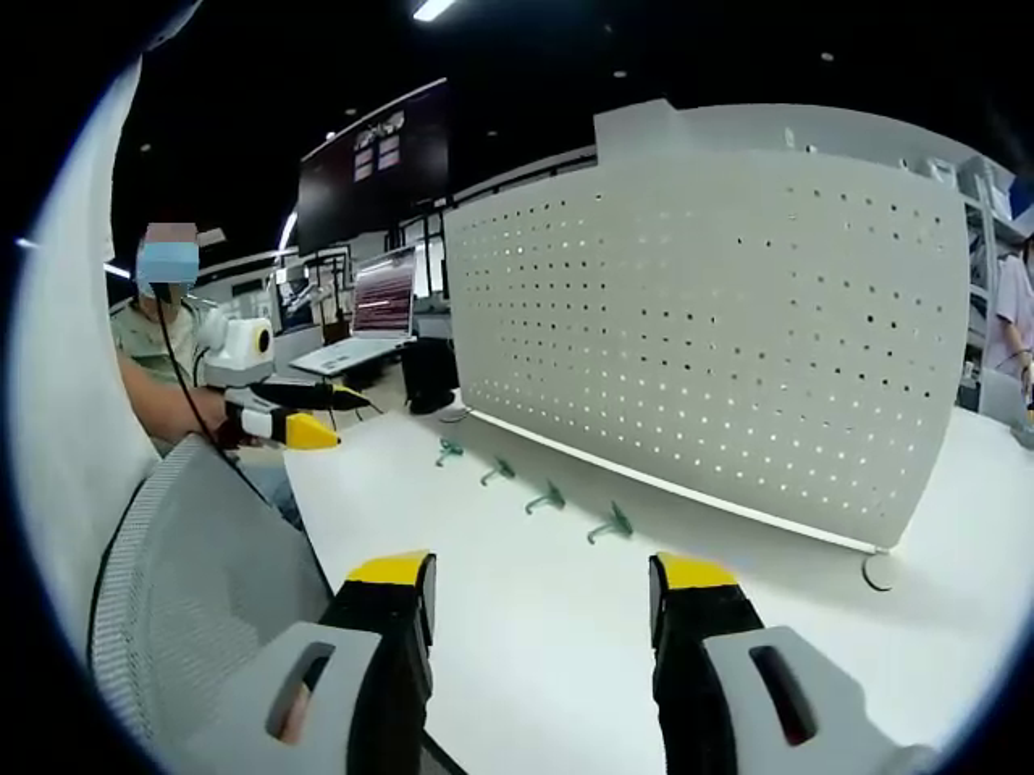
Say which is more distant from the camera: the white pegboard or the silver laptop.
The silver laptop.
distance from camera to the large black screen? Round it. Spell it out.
Sixty-four centimetres.
